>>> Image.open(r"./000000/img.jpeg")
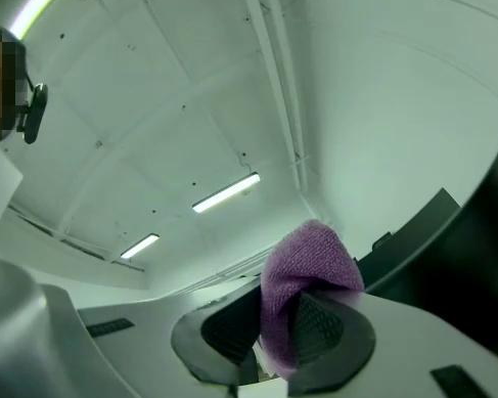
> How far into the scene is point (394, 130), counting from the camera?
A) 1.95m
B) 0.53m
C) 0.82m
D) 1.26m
C
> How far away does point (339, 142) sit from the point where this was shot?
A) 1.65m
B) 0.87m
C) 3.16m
A
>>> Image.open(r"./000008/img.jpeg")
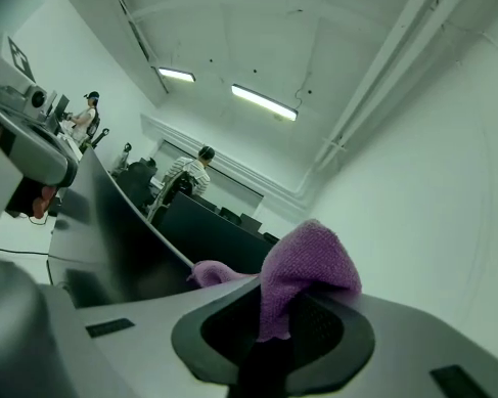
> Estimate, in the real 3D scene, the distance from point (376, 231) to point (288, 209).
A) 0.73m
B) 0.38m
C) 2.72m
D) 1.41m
C
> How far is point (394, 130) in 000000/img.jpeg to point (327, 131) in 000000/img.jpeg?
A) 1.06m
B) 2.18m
A
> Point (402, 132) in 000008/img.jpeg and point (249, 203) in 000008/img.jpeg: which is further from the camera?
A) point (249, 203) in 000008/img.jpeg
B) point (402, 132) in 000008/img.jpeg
A
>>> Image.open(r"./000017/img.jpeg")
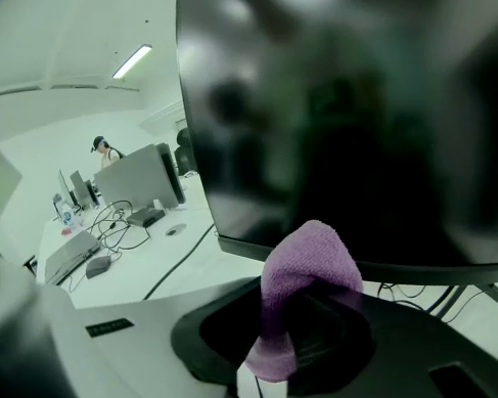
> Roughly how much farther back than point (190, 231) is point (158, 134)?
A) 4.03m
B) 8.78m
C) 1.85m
A
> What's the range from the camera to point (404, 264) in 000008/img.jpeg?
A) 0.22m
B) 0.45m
B
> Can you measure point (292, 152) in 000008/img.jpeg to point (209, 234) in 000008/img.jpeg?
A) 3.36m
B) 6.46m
A
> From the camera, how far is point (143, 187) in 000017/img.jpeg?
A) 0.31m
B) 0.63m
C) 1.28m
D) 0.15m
B
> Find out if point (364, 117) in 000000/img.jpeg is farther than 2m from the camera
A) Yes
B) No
B
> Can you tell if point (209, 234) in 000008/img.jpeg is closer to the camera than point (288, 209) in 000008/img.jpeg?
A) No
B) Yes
B
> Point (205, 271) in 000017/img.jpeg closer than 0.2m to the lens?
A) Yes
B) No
B
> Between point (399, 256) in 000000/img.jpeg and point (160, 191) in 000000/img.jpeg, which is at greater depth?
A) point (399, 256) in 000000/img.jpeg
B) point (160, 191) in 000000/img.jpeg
B
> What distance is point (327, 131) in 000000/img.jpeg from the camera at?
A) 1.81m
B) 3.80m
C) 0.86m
A
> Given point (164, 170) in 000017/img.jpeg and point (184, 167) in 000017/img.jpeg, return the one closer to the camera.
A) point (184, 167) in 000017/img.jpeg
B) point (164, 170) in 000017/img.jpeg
B
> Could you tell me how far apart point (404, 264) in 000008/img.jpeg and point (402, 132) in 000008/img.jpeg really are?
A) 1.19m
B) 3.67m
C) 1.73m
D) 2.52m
A
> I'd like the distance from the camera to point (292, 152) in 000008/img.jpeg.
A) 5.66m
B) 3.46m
B
